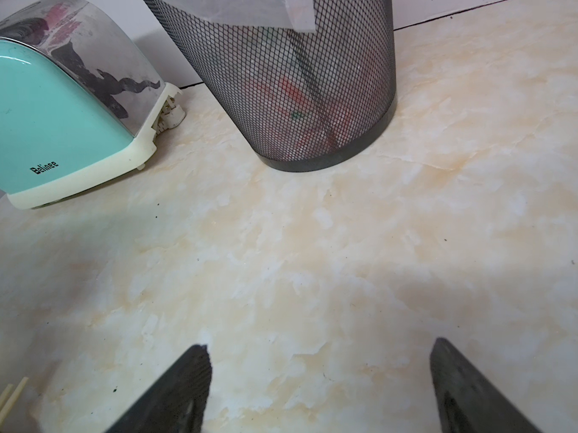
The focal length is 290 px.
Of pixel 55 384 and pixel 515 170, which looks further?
pixel 55 384

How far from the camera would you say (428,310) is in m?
0.186

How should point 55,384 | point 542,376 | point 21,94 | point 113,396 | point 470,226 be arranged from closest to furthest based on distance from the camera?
point 542,376 → point 470,226 → point 113,396 → point 55,384 → point 21,94

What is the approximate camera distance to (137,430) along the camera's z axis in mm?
68

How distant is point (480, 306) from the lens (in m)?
0.174

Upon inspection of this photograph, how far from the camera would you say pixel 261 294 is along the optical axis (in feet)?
0.812

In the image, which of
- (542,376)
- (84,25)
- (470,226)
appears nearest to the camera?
(542,376)

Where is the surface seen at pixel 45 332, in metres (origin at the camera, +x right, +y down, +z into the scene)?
(-0.248, 0.110, 0.332)

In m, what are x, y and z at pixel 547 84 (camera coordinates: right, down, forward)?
(0.247, -0.117, 0.240)

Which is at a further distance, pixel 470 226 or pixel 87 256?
pixel 87 256

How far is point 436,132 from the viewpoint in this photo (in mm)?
264

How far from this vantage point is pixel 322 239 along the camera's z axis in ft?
0.828

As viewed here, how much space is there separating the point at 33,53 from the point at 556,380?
51.8 centimetres

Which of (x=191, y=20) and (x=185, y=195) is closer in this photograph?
(x=191, y=20)

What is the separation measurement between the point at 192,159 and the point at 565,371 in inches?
16.53

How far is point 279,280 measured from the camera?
24.7 centimetres

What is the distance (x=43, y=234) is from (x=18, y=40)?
0.248 m

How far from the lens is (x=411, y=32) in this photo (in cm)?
38.0

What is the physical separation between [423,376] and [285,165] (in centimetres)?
21.7

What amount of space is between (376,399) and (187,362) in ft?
0.440

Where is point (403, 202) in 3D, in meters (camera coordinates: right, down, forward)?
(0.100, -0.012, 0.237)

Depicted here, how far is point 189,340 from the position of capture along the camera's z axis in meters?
0.253

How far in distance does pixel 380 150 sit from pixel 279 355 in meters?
0.198
